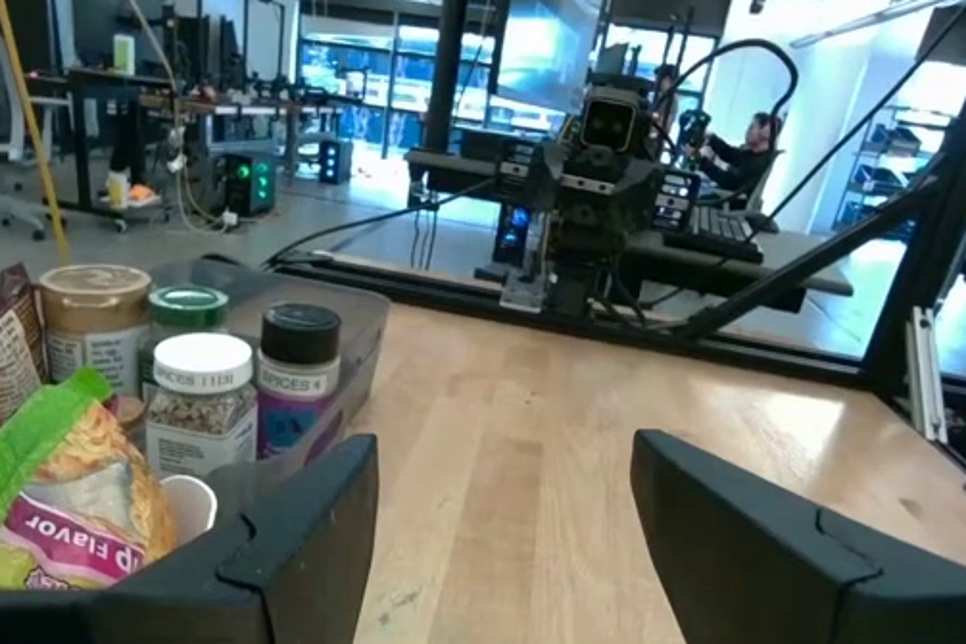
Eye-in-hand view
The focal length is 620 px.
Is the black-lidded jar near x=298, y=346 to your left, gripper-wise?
Yes

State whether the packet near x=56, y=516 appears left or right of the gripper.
The answer is left.

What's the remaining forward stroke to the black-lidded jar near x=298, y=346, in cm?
About 21.9 centimeters, forward only.

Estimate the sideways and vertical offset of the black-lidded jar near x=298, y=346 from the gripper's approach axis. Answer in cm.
You'd move 8.9 centimeters to the left and 6.2 centimeters down.

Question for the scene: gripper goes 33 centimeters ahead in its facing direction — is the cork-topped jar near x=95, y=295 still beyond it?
No

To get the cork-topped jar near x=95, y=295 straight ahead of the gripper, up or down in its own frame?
For pointing at the cork-topped jar near x=95, y=295, the required vertical shift in gripper coordinates is down.

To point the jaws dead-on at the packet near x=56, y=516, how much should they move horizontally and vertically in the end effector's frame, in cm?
To line the gripper up with the packet near x=56, y=516 in its own frame, it should move 12.1 centimeters to the left and 5.1 centimeters down.

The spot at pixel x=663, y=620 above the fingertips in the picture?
No.

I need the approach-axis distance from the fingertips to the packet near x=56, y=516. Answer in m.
0.052 meters ahead.

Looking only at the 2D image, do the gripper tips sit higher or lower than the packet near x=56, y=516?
The gripper tips are higher in the 2D image.

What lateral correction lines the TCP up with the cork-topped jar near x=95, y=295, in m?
Should be 0.203 meters to the left.

